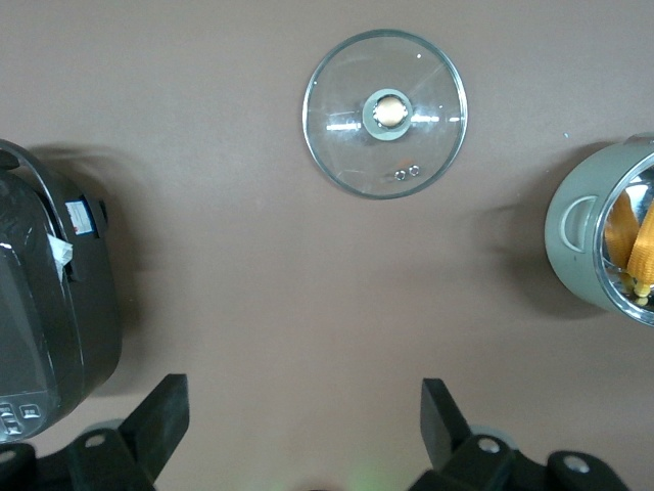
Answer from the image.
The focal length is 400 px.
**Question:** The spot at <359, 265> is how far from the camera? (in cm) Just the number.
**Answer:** 62.9

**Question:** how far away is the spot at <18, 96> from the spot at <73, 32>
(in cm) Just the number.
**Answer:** 12.8

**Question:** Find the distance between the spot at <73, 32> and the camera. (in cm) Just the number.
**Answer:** 57.3

